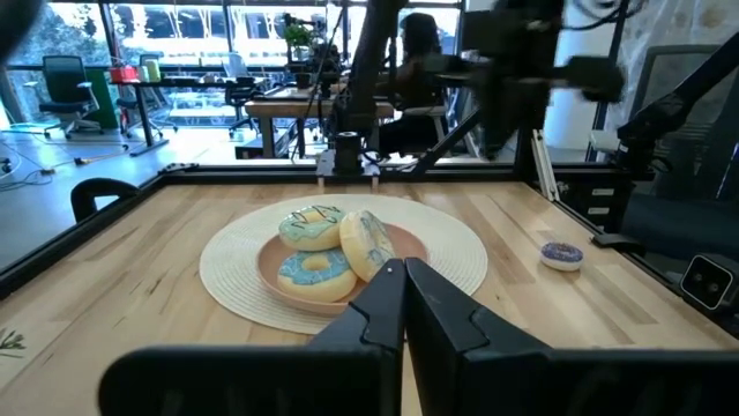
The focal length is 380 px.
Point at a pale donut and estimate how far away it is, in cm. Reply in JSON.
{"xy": [316, 277], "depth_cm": 36.7}
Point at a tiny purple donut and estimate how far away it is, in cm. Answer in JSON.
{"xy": [560, 252], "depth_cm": 46.1}
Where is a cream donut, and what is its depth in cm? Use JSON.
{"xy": [308, 227], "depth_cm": 40.5}
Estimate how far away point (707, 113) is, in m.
1.778
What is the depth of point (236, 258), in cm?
47.0
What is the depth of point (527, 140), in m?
0.755
